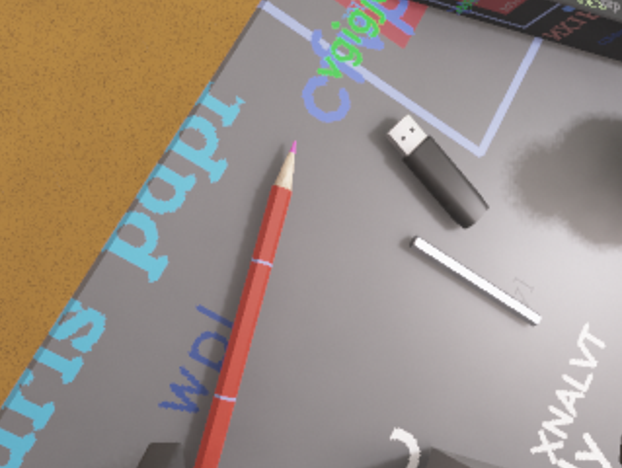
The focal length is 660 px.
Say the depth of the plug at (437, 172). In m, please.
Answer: 0.26 m.
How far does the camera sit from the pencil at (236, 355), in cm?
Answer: 24 cm.
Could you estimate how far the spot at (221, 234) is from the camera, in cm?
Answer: 25 cm.
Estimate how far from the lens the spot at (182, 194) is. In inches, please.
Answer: 10 in.
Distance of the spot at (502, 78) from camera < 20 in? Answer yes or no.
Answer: Yes.
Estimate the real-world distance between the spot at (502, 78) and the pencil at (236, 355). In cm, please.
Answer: 16 cm.
